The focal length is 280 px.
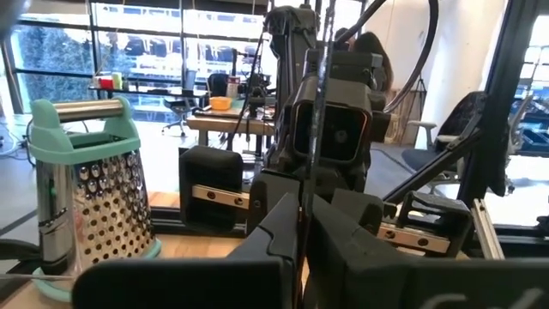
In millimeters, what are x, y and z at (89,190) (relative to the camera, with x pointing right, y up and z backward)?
(-227, -40, -334)

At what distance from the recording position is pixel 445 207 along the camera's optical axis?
0.569ft

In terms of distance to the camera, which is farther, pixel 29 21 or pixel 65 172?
pixel 29 21

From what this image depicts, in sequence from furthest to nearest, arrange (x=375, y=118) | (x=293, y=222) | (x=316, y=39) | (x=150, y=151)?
(x=150, y=151) > (x=316, y=39) > (x=375, y=118) > (x=293, y=222)

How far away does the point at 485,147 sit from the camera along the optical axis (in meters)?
0.477

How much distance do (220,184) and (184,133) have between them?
3807 mm

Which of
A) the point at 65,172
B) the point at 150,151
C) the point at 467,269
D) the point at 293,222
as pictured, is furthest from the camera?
the point at 150,151

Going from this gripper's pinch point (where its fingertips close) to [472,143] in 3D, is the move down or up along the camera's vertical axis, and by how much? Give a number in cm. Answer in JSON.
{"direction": "up", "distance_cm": 4.2}

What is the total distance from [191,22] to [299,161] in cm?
412.1

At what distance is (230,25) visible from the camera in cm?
373.1

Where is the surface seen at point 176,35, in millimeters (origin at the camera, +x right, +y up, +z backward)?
(-1341, 1627, -3700)

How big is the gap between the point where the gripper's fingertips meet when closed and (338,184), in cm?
8.3

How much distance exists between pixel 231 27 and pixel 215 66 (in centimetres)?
57.2

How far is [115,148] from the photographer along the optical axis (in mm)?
357

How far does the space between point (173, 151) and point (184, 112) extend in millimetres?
633

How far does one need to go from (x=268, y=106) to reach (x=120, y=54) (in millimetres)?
3112

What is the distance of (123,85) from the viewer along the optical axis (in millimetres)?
3762

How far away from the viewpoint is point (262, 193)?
0.576ft

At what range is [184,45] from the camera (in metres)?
3.720

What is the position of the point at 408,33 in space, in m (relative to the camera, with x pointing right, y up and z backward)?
(1.778, 1.666, -3.701)

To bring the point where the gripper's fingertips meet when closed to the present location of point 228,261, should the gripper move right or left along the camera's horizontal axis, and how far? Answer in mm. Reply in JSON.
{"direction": "left", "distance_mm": 16}

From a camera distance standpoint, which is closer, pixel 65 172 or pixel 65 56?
pixel 65 172

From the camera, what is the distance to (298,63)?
37.1cm

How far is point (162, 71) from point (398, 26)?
10.596ft

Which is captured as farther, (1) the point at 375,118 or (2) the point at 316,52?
(2) the point at 316,52

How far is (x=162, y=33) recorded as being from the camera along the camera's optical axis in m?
3.692

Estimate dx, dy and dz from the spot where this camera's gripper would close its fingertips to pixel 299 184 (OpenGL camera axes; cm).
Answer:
(0.5, 0.2, -7.2)
